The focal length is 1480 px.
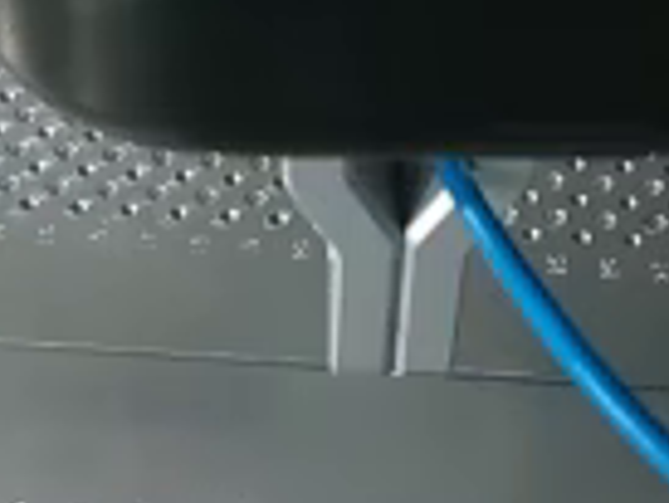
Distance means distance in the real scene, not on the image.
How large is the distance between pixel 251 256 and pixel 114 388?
7.9 cm

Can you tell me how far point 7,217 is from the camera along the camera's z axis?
1.904 ft

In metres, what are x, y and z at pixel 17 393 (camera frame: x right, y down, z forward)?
(-0.113, 0.051, 0.526)

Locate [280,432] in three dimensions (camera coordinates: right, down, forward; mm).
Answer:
(-19, 64, 521)

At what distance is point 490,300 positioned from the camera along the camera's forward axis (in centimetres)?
56.4

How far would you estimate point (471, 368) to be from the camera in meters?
0.543

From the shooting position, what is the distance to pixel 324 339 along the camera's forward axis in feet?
1.800

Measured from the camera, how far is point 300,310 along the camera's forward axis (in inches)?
21.93

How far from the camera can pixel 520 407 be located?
0.533m

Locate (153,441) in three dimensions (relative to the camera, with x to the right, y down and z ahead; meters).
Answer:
(-0.063, 0.067, 0.515)

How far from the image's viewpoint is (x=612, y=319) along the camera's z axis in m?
0.561

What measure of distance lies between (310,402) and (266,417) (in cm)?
1.7

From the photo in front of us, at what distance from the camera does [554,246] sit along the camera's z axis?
58.4 cm

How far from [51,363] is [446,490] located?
14.9 centimetres

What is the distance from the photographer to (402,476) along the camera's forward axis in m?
0.511

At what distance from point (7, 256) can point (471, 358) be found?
0.595ft
